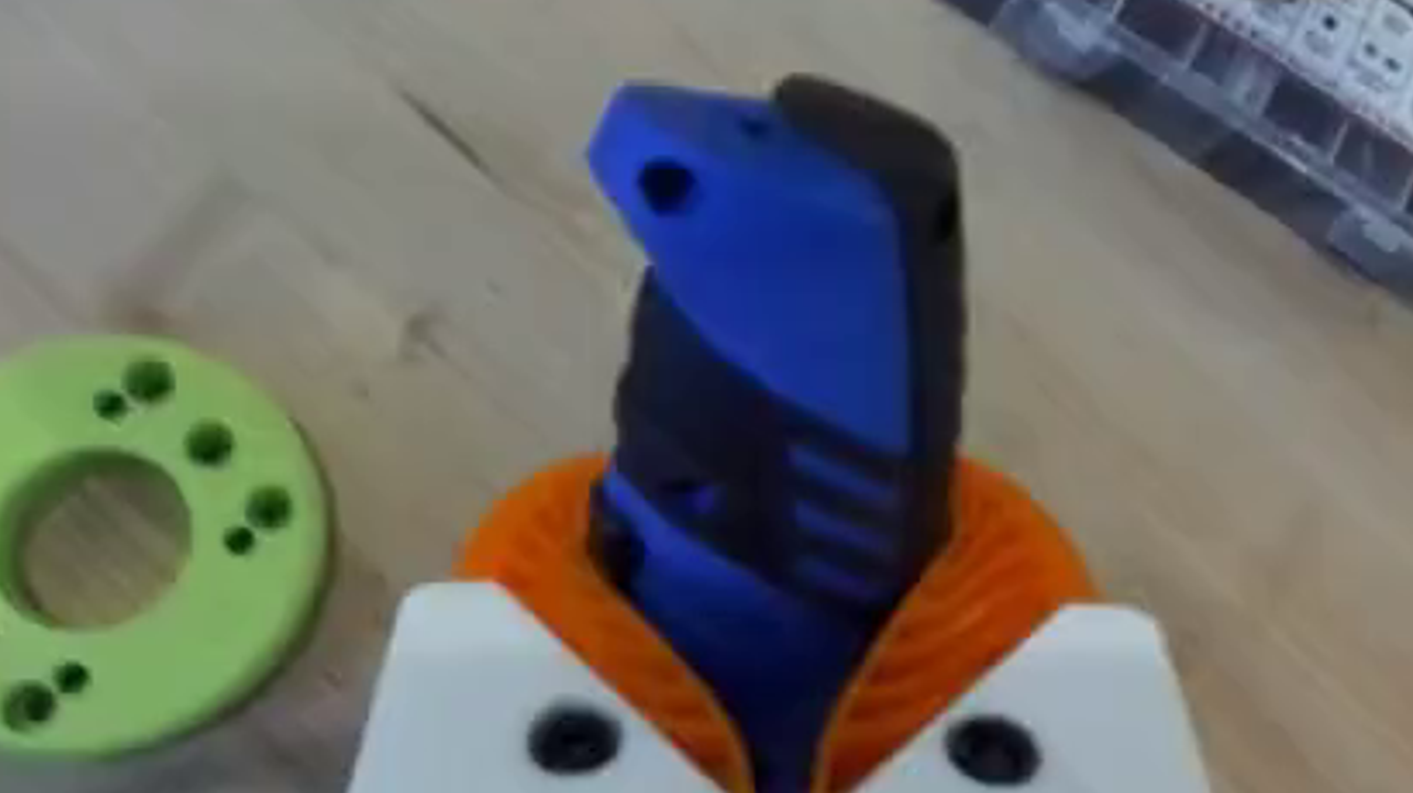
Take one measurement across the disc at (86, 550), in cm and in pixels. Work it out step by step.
Physical size ≈ 8.5 cm
Opposite edges: (86, 339), (86, 756)
Size in the image = 756 - 339 = 417 px
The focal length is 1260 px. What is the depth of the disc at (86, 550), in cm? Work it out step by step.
Distance from the camera = focal length * physical size / size in the image = 1260 * 8.5 / 417 = 25.7 cm
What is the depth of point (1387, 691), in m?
0.331
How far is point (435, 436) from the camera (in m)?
0.295
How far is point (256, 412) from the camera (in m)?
0.268
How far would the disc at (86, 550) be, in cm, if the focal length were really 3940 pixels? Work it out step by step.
Distance from the camera = focal length * physical size / size in the image = 3940 * 8.5 / 417 = 80.3 cm
